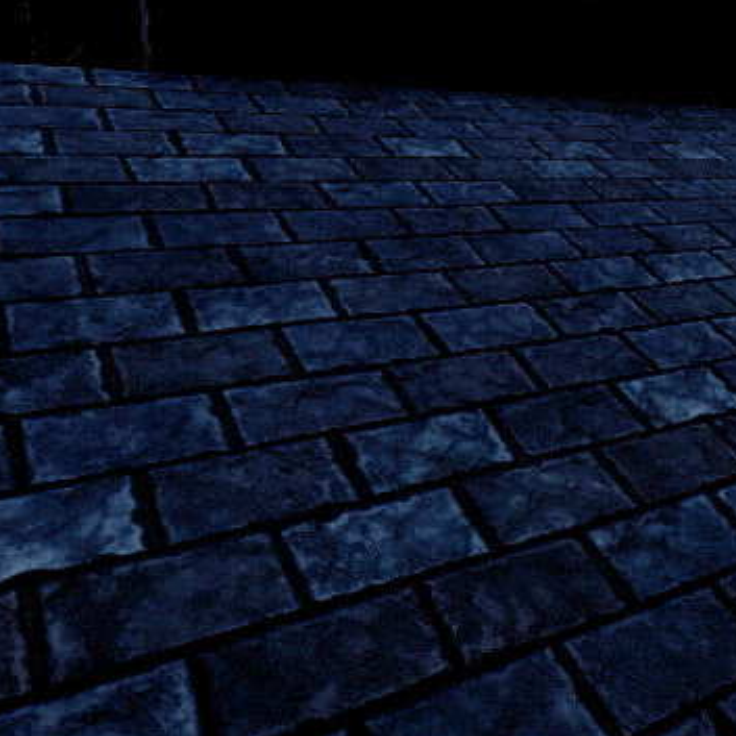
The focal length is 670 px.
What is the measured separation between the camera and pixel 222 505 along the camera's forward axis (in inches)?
46.8

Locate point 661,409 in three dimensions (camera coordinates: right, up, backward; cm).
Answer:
(74, -11, -162)

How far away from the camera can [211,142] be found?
2.40 metres

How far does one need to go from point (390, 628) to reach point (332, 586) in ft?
0.40

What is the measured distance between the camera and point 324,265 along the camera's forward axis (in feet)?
6.21

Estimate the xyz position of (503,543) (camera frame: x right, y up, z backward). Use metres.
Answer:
(0.26, -0.33, -1.21)

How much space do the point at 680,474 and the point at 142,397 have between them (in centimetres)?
117

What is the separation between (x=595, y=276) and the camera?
211cm

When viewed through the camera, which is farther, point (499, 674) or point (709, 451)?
point (709, 451)

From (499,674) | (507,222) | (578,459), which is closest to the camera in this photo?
(499,674)

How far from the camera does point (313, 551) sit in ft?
3.74

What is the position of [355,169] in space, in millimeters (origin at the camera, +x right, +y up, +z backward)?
(-34, 677, -2430)

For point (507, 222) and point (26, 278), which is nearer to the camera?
point (26, 278)

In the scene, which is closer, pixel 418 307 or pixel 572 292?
pixel 418 307

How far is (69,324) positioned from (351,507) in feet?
2.52

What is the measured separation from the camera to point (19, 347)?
1440 millimetres

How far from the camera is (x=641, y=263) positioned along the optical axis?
224cm

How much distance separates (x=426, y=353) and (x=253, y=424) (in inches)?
19.5

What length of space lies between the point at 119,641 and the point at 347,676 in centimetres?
34

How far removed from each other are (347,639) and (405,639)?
94 mm

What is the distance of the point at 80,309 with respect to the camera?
1570 millimetres

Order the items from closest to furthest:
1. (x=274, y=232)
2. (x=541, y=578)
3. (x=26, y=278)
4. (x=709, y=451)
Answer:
(x=541, y=578), (x=709, y=451), (x=26, y=278), (x=274, y=232)

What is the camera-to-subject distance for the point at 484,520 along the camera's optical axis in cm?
125
